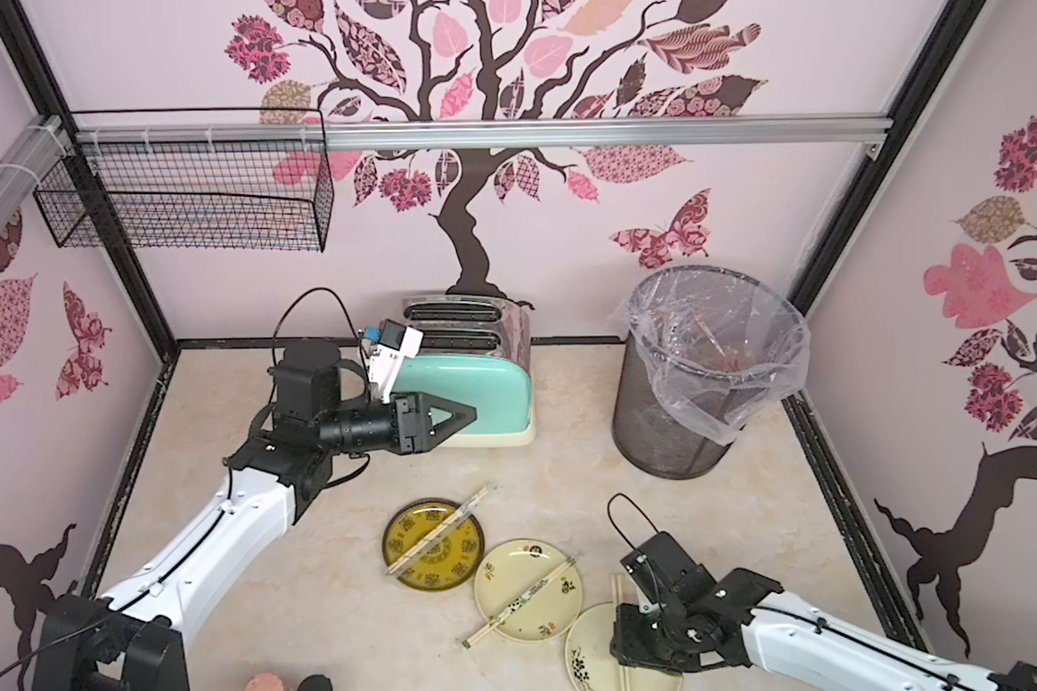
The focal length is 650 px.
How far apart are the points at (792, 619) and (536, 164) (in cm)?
73.9
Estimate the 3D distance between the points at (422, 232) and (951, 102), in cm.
77.3
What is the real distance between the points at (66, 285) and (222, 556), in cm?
66.2
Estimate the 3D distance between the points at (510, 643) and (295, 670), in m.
0.29
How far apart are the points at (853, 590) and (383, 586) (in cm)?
67.4
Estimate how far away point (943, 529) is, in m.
0.89
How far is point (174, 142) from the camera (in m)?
0.92
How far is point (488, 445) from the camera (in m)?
1.07
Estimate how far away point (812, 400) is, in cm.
120.8
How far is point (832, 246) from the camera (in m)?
1.09
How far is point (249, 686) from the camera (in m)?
0.73
